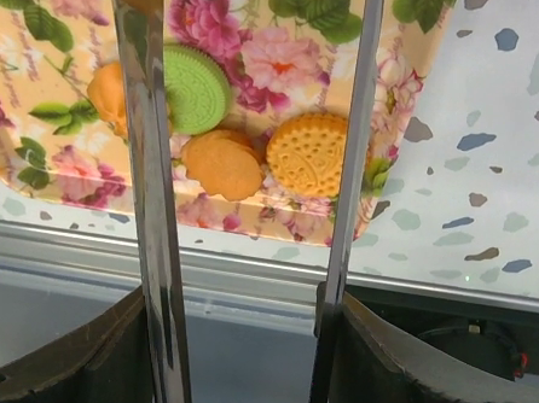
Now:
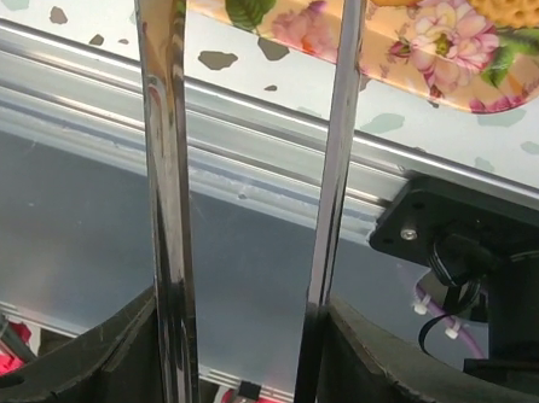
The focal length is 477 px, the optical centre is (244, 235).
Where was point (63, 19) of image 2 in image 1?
[49, 217]
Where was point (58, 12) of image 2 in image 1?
[45, 214]
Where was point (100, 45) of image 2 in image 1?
[77, 228]
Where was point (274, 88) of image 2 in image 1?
[201, 241]
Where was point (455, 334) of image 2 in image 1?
hidden
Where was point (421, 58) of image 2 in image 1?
[283, 215]
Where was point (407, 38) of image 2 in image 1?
[270, 204]
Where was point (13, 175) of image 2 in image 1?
[40, 315]
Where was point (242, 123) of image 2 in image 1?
[188, 264]
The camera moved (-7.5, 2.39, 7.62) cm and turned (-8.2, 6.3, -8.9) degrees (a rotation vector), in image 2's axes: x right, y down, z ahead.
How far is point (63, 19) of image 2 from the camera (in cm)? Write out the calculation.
In image 1: (49, 217)
Lens distortion: small
Corrected for the turn = (49, 217) rotated by (8.2, -6.3, 8.9) degrees = (-9, 108)
Disparity in y = 108 - 19 = 89 px
Pixels from centre = 108 - 235 = -127 px
Depth = (focal length * move down - pixels from centre * move ahead) / disparity = (477 * 2.39 - (-127) * 7.62) / 89 = (1140.03 - (-967.74)) / 89 = 2107.77 / 89 = 23.7 cm
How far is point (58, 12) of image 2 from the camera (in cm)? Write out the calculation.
In image 1: (45, 214)
Lens distortion: small
Corrected for the turn = (45, 214) rotated by (8.2, -6.3, 8.9) degrees = (-13, 104)
Disparity in y = 104 - 12 = 92 px
Pixels from centre = 104 - 235 = -131 px
Depth = (focal length * move down - pixels from centre * move ahead) / disparity = (477 * 2.39 - (-131) * 7.62) / 92 = (1140.03 - (-998.22)) / 92 = 2138.25 / 92 = 23.2 cm
